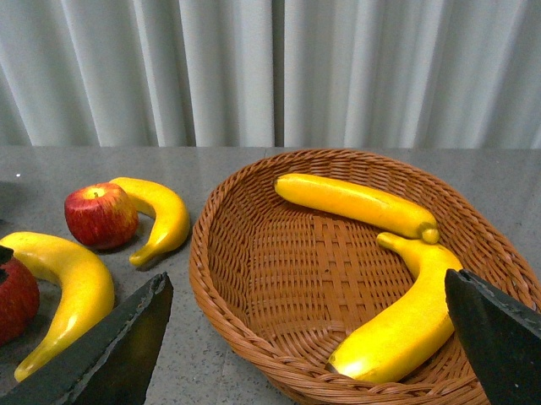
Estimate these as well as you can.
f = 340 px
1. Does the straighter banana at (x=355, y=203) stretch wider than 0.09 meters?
no
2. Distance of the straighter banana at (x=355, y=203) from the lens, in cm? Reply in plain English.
The estimated depth of the straighter banana at (x=355, y=203) from the camera is 37.1 centimeters.
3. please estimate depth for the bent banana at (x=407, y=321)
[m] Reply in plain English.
The estimated depth of the bent banana at (x=407, y=321) from the camera is 0.219 meters.
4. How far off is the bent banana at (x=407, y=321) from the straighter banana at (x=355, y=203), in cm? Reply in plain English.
The straighter banana at (x=355, y=203) and the bent banana at (x=407, y=321) sit about 17.2 centimeters from each other.
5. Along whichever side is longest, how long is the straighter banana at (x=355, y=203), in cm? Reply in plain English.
The longest visible dimension of the straighter banana at (x=355, y=203) is 17.9 centimeters.
